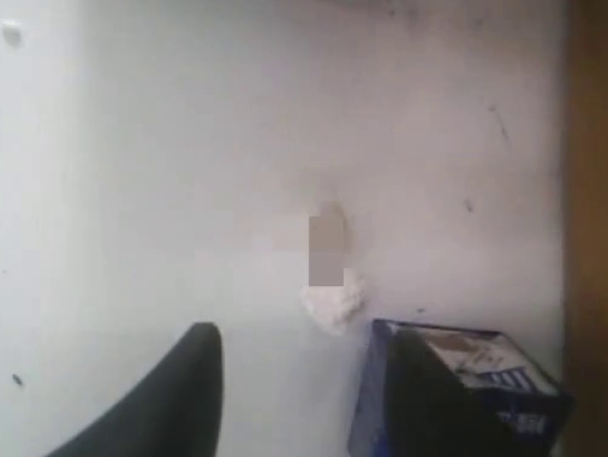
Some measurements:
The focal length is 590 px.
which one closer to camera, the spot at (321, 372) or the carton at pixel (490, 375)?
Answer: carton at pixel (490, 375)
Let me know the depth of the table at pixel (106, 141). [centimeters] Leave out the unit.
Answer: 16.6
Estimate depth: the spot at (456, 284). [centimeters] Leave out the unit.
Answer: 18.7
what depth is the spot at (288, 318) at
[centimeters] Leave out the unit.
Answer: 18.3
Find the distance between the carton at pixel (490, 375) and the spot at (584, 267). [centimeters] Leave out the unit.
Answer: 4.6
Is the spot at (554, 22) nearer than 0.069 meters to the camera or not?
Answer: No.
